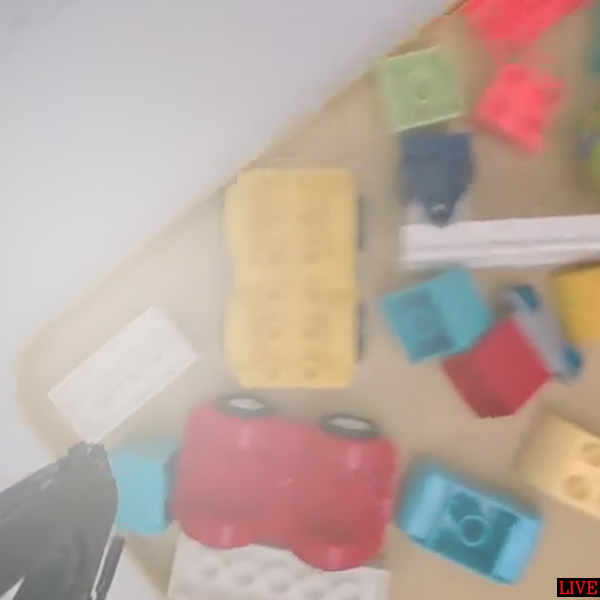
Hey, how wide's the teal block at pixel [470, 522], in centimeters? 3.6
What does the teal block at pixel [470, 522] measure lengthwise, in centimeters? 6.4
